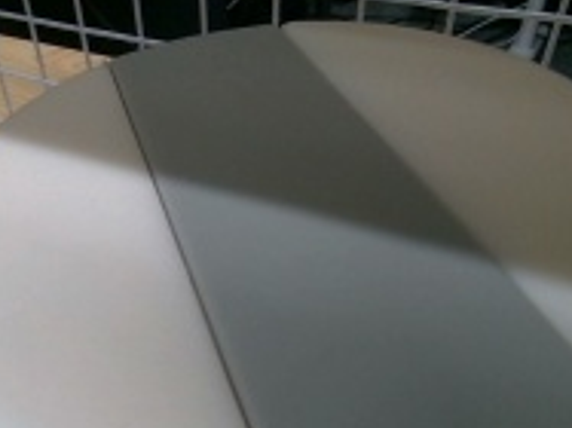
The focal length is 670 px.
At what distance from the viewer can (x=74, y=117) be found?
0.078m

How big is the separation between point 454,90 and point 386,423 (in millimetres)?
47

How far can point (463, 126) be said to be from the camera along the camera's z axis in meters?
0.078

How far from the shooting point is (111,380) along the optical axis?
53 millimetres

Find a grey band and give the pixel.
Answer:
[368, 353]

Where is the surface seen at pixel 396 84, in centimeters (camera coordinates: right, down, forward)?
(1.3, -1.6, 8.5)

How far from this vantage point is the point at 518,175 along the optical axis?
0.237 ft

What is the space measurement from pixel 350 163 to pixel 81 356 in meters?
0.035

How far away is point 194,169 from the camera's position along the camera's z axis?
0.235ft

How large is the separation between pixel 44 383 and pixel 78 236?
1.7 centimetres

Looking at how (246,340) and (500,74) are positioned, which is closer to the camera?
(246,340)

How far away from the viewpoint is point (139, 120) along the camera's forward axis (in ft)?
0.256

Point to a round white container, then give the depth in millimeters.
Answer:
[185, 368], 54 millimeters

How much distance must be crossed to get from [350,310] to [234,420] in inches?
0.57

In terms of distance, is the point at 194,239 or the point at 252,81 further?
the point at 252,81

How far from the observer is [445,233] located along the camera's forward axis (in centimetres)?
6.6

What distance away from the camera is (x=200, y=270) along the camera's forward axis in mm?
61

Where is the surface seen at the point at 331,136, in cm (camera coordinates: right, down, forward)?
(0.5, -0.9, 7.7)
